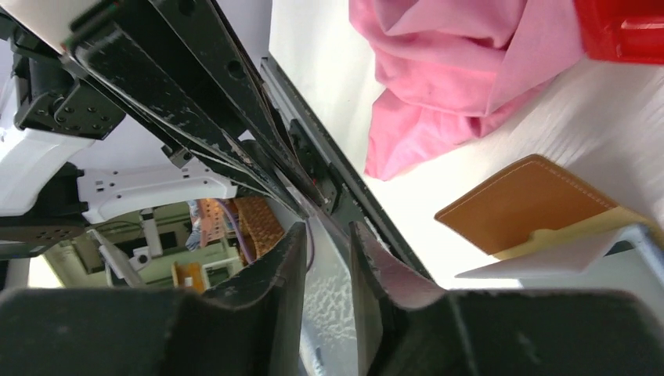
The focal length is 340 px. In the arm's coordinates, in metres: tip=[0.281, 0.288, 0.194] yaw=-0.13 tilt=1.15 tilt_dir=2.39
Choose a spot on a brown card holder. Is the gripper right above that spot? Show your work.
Brown card holder: at (533, 197)
Going straight down, the gripper lands at: (514, 183)
Error right in the image ≈ 0.006 m
Error up in the image ≈ -0.010 m
Image right, in the arm's axes = (cos(yaw), sin(yaw)) = (cos(-0.13), sin(-0.13)) = (0.992, -0.130)
Image up, in the arm's axes = (-sin(yaw), cos(yaw)) = (0.130, 0.992)
Move = error right × image right + error up × image up = 0.006 × (0.992, -0.130) + (-0.010) × (0.130, 0.992) = (0.005, -0.011) m
New position = tip + move = (0.281, 0.288) + (0.005, -0.011) = (0.286, 0.277) m
Distance to move = √(0.005² + (-0.011)²) = 0.012 m
Lined up (within 0.02 m)? 0.012 < 0.02, so yes
